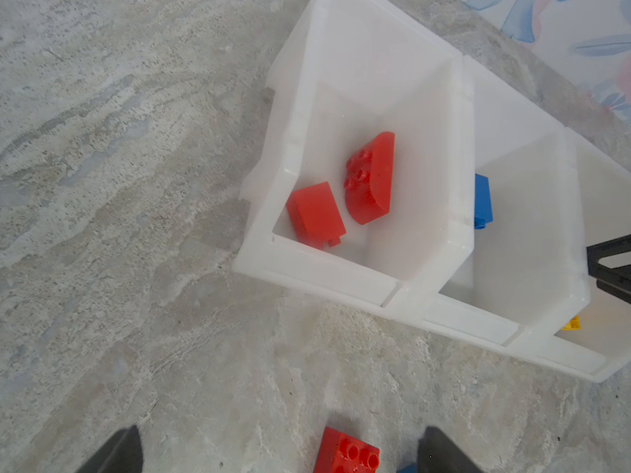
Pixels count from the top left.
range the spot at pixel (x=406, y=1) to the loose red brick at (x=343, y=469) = 416 millimetres
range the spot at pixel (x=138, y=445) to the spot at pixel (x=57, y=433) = 118 millimetres
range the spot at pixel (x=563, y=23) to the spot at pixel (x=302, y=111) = 496 millimetres
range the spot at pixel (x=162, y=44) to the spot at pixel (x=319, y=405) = 254 millimetres
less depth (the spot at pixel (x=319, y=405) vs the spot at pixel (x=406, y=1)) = the spot at pixel (x=319, y=405)
